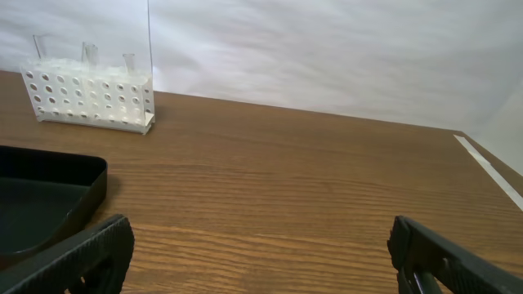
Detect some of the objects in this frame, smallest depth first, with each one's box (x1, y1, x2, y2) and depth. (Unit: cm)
1. black plastic tray: [0, 146, 107, 270]; 30.4 cm
2. white test tube rack: [20, 43, 155, 134]; 41.0 cm
3. clear glass test tube: [123, 53, 135, 74]; 55.9 cm

